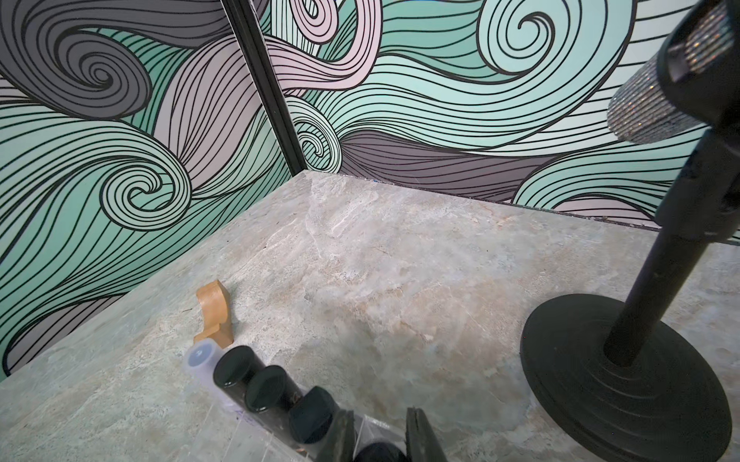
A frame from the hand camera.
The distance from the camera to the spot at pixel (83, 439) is 8.2 in.
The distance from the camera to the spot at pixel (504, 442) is 6.4 in.
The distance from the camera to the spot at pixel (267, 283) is 11.1 in.
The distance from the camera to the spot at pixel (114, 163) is 13.6 in.
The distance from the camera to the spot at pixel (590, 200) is 12.0 in.
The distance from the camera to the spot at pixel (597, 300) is 7.4 in.
